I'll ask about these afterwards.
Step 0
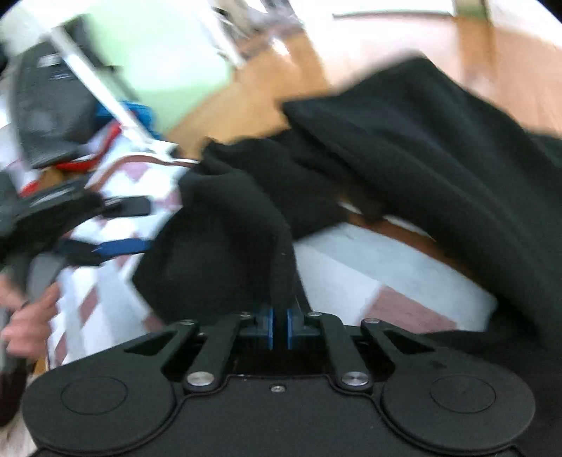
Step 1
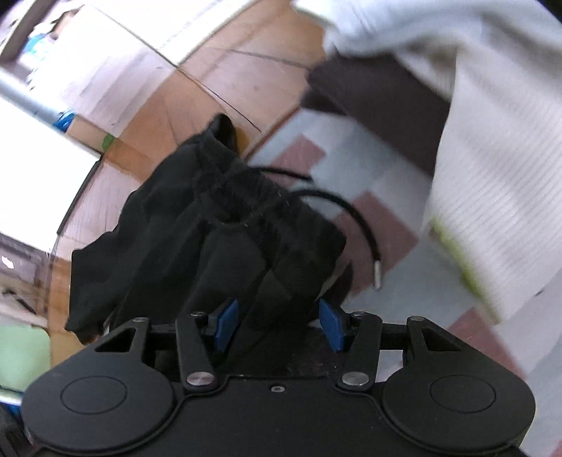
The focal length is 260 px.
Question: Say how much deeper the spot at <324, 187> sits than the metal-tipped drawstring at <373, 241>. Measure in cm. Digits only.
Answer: 5.0

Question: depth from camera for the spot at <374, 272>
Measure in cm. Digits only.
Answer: 19.9

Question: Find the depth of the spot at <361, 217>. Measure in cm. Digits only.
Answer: 22.0

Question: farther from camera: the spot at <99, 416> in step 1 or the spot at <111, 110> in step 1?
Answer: spot at <111, 110> in step 1

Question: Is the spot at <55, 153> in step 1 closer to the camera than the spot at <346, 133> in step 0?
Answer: no

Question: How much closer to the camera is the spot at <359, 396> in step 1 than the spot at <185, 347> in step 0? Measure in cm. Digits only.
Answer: 2.5

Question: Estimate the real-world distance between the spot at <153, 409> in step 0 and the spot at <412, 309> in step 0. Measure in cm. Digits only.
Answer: 17.7

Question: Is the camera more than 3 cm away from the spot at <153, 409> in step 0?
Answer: yes

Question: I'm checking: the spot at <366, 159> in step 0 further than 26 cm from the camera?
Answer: no

